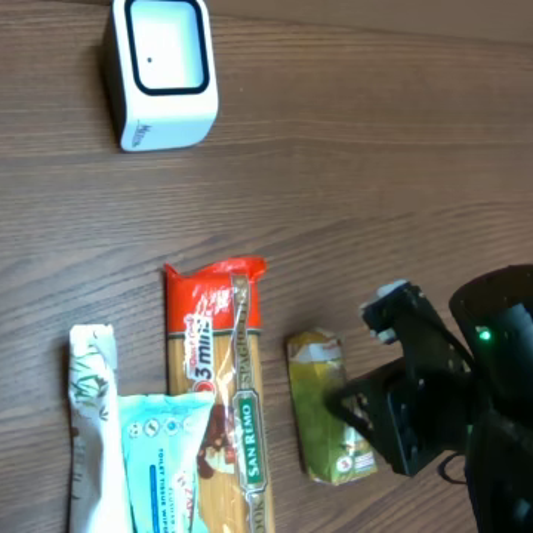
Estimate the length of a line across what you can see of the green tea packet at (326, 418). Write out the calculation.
Actual size ≈ 13.6 cm
Endpoints: (301, 333), (345, 482)
Apparent size = √((345 - 301)² + (482 - 333)²) = 155 px
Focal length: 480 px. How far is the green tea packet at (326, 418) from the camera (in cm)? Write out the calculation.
Depth = focal length × actual size / apparent size = 480 × 13.6 / 155 = 42.1 cm
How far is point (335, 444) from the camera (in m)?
0.418
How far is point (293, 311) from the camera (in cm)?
48.9
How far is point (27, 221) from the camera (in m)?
0.408
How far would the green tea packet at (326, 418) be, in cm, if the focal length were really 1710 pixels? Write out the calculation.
Depth = focal length × actual size / apparent size = 1710 × 13.6 / 155 = 150.0 cm
